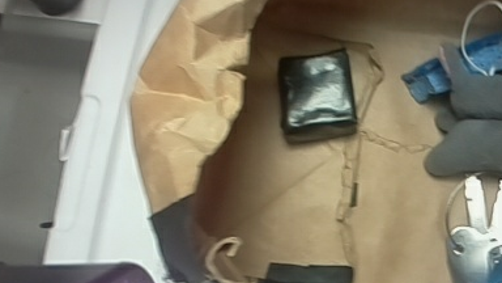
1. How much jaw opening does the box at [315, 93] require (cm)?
Roughly 4.1 centimetres.
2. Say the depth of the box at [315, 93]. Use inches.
Roughly 9.4 inches.
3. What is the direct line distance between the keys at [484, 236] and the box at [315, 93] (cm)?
Roughly 12.6 centimetres.
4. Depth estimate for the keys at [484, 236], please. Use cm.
Roughly 24.5 centimetres.
